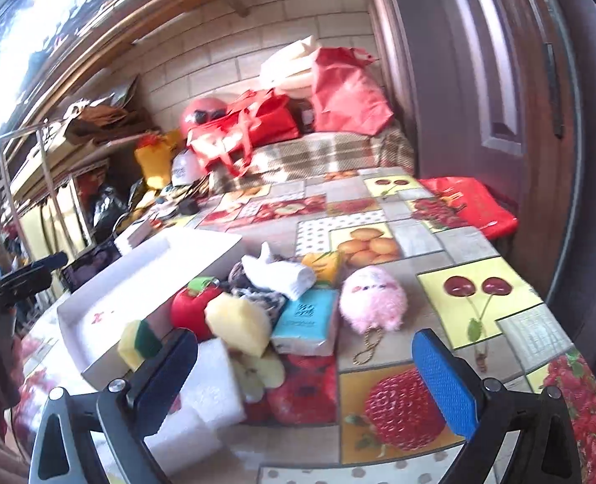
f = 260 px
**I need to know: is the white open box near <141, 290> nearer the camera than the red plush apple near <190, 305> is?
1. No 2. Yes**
1

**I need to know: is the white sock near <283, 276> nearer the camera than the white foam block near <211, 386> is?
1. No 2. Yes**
1

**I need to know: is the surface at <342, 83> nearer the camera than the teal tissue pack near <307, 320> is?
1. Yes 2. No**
2

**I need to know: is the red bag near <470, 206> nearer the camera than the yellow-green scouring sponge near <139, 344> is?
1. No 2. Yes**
1

